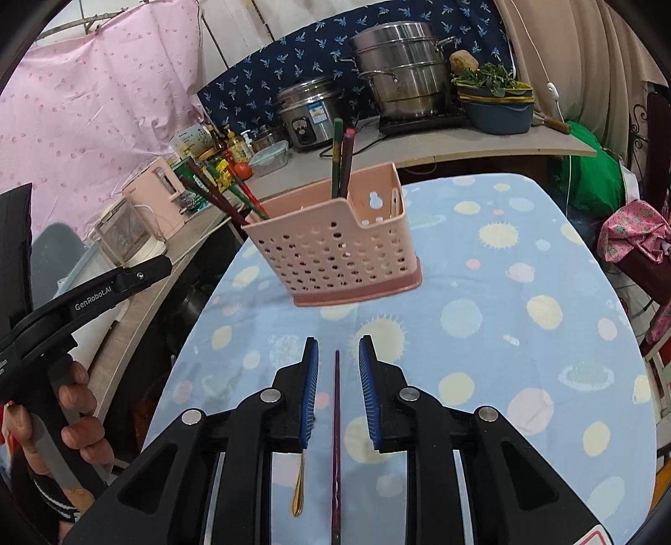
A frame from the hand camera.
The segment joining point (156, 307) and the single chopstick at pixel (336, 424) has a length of 44cm.
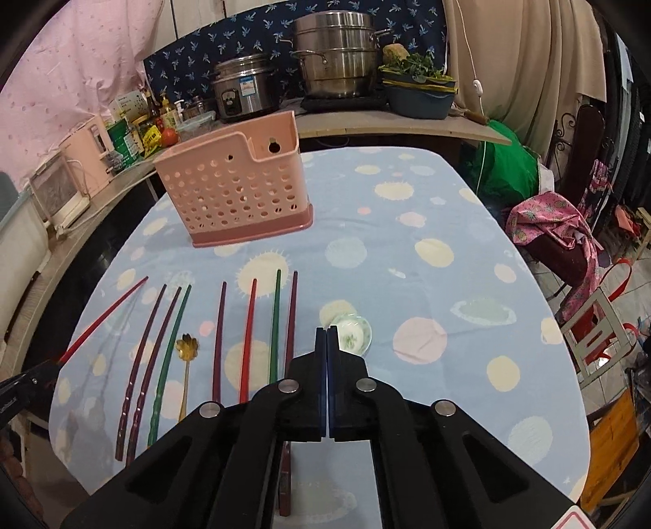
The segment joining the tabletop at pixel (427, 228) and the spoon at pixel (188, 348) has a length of 31cm.
